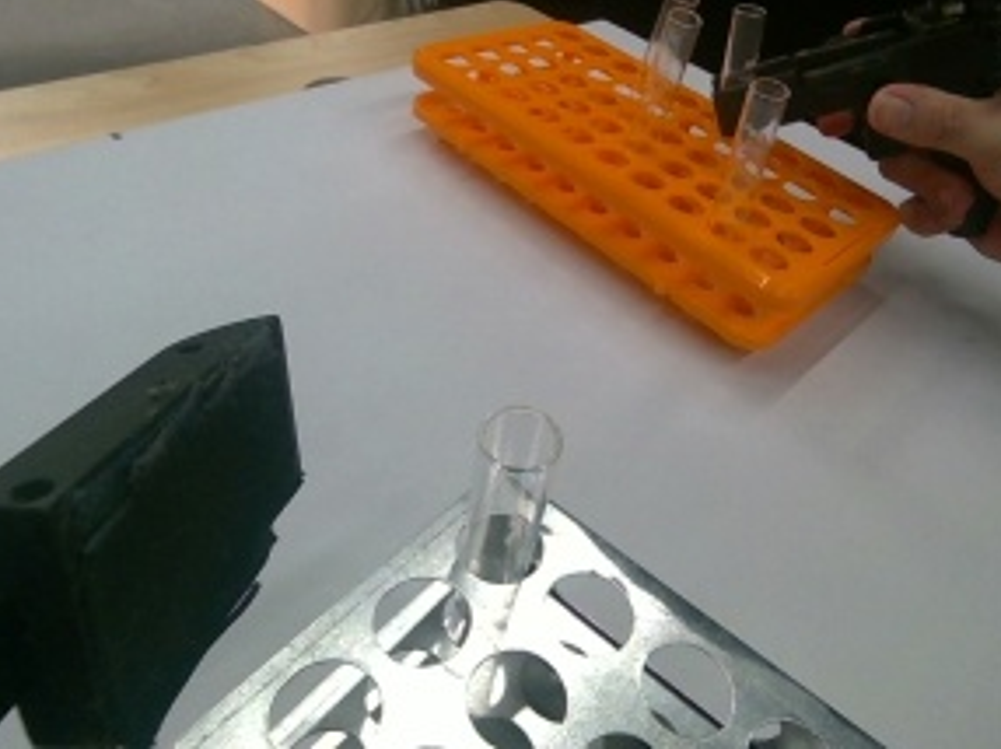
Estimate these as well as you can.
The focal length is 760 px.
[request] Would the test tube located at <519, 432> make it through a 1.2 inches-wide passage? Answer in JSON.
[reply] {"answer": true}
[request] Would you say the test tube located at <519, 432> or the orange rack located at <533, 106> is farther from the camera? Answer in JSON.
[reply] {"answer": "orange rack"}
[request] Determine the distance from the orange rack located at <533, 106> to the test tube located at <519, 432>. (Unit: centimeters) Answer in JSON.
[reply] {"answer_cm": 27}
